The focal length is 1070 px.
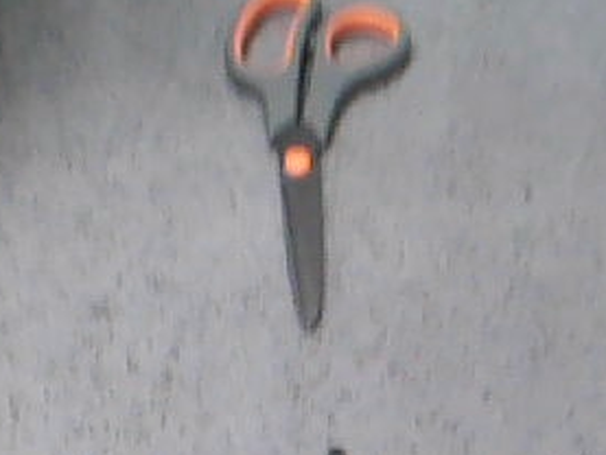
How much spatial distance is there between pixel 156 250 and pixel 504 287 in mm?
122

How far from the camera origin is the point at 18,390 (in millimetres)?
330

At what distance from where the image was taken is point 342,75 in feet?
1.45

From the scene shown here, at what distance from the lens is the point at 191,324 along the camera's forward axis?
0.35 metres

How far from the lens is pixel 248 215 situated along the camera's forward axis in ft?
1.29

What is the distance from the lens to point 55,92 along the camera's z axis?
437mm

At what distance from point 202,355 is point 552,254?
134mm

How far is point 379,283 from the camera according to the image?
37.3 cm

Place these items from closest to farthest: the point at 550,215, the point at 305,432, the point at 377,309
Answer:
the point at 305,432 < the point at 377,309 < the point at 550,215

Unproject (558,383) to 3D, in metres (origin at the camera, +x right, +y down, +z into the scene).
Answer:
(0.083, 0.051, 0.345)

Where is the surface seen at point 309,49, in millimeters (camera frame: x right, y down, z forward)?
(3, -76, 464)

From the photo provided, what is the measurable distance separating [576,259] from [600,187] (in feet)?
0.14

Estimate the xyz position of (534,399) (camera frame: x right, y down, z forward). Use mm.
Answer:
(74, 55, 340)

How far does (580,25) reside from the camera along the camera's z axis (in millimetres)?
498

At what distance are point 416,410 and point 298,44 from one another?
18.4cm

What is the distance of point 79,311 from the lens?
355 mm

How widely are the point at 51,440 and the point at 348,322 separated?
104 mm

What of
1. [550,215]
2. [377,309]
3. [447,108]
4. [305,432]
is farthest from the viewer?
[447,108]

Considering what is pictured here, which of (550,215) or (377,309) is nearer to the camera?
(377,309)

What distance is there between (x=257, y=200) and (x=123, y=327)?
3.02 inches

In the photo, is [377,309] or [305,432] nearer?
[305,432]

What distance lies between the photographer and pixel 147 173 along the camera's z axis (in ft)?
1.33
